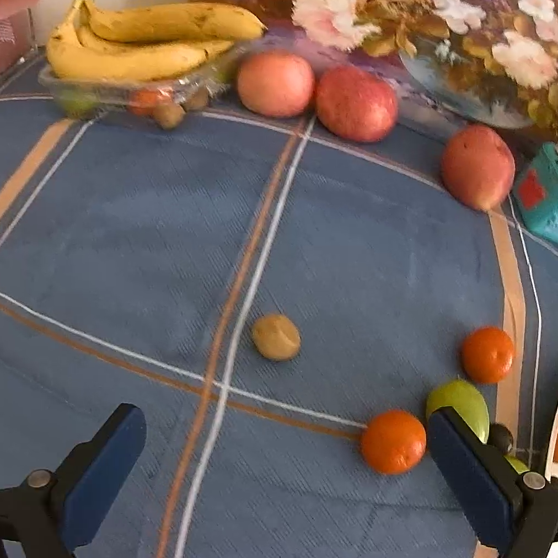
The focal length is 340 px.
I'm curious how wide the small brown fruit at <275, 336> is.
A) 3.0 cm B) 6.1 cm C) 4.3 cm
Answer: A
